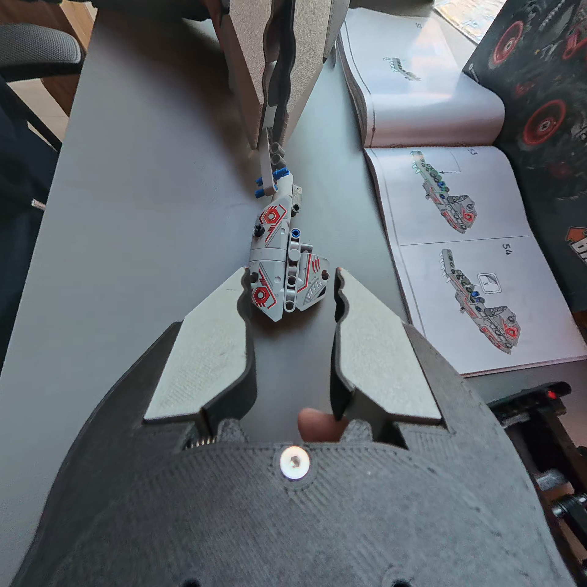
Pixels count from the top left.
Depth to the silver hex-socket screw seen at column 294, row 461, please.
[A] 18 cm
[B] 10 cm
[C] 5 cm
C
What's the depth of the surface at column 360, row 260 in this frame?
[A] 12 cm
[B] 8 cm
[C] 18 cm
C
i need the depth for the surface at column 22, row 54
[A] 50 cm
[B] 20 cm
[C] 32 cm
C
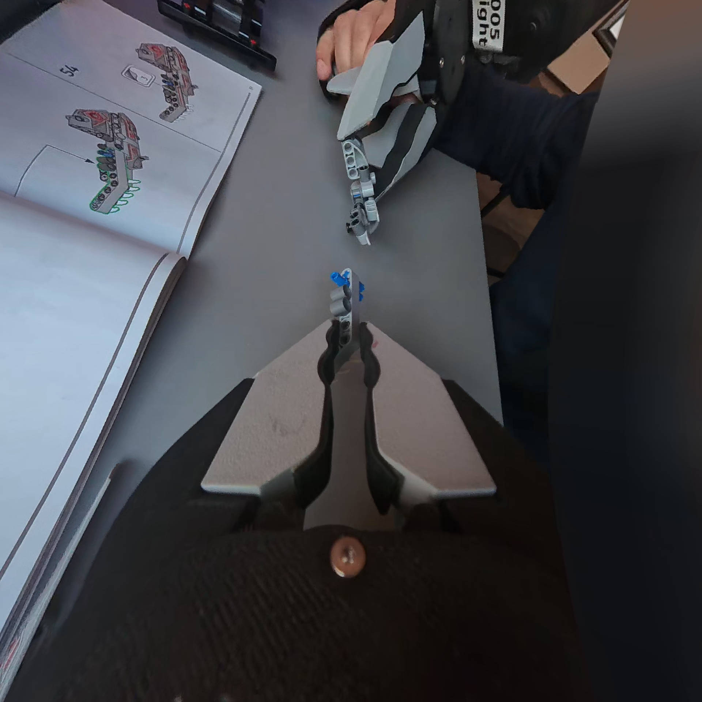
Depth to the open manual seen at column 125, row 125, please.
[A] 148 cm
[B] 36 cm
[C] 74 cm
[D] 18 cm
D
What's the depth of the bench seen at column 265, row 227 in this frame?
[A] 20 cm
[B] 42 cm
A
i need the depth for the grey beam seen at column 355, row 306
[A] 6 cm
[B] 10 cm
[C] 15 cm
C
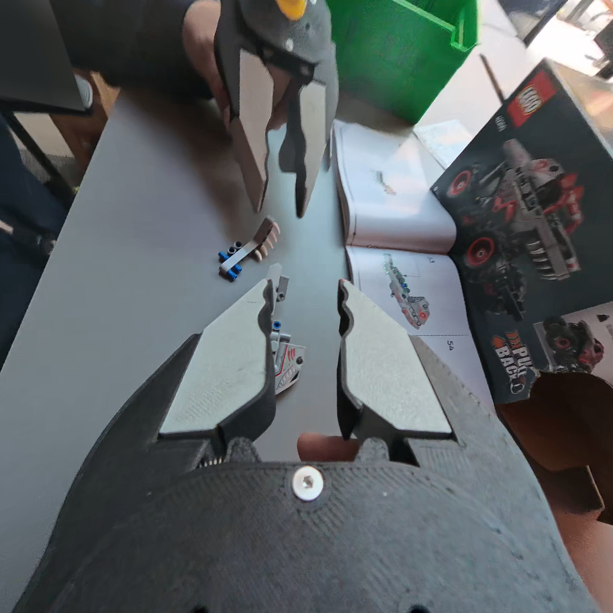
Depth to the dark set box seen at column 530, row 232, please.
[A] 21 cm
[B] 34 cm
A
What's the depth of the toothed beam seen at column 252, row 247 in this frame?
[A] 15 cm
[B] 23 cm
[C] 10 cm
B
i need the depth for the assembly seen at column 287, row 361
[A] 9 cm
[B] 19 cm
B
